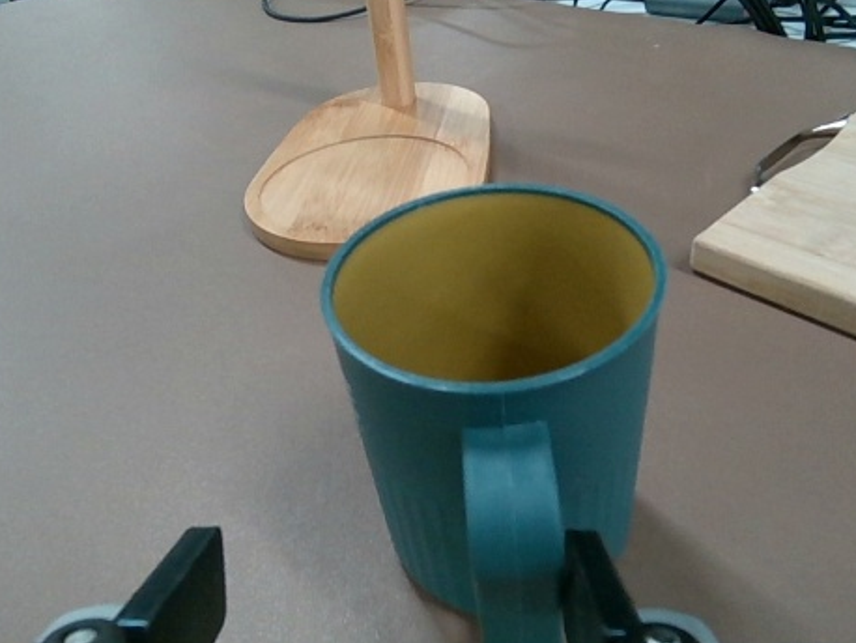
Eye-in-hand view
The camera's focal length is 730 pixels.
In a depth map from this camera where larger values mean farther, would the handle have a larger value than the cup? No
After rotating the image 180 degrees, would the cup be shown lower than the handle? Yes
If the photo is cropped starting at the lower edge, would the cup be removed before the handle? No
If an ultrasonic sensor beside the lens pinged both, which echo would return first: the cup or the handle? The handle
